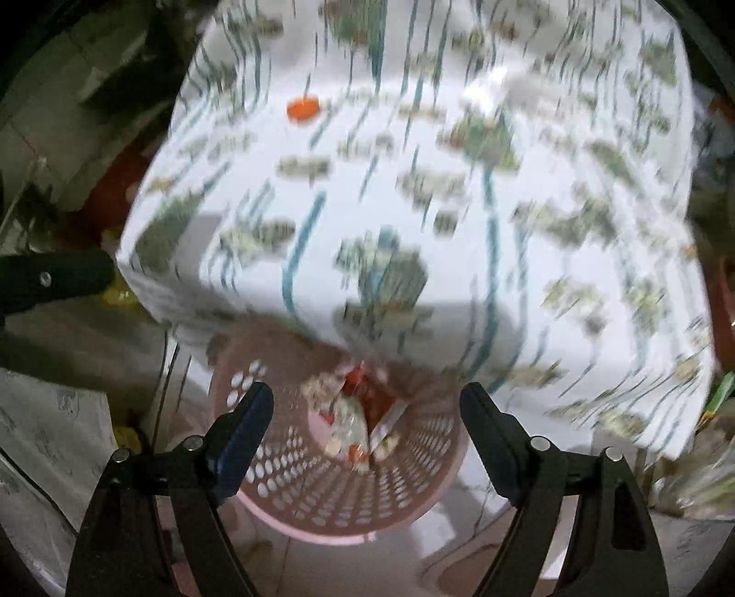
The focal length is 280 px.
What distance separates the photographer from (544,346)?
0.396 feet

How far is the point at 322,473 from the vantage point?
1.124ft

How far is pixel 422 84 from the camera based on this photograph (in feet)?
0.743

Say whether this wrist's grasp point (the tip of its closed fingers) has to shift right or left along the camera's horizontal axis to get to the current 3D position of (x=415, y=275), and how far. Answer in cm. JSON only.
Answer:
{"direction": "right", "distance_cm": 2.3}

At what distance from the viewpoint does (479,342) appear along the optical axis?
5.03 inches

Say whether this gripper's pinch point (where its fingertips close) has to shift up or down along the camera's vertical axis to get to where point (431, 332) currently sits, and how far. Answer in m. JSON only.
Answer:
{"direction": "up", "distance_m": 0.025}

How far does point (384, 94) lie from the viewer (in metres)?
0.221

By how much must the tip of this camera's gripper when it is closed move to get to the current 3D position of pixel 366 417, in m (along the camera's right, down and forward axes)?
(-0.002, 0.119, 0.259)

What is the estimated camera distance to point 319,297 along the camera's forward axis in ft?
0.462

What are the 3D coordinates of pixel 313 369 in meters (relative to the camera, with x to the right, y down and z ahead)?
(-0.081, 0.089, 0.408)

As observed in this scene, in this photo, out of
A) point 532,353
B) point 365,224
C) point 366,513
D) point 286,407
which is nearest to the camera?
point 532,353

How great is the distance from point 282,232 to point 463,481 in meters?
0.445

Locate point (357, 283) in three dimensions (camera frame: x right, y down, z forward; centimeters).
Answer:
(-0.5, -1.3, 14.0)

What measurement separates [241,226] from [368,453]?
0.347 m

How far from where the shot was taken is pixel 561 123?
19.7 cm

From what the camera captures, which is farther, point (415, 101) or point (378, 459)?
point (378, 459)

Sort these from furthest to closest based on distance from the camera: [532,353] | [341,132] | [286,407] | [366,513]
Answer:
[286,407], [366,513], [341,132], [532,353]

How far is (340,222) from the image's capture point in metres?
0.156

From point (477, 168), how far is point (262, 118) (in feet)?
0.697

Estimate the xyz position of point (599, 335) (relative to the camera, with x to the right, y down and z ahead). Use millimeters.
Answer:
(127, 15, 116)

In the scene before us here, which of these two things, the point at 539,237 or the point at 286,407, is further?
the point at 286,407

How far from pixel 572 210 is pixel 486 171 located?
2.66 inches

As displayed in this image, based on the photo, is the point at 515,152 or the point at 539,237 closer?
the point at 539,237

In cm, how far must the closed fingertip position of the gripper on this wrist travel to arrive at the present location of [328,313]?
4.2

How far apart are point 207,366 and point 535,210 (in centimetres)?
43.7

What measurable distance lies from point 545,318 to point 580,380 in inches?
1.91

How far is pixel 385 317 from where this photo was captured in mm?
135
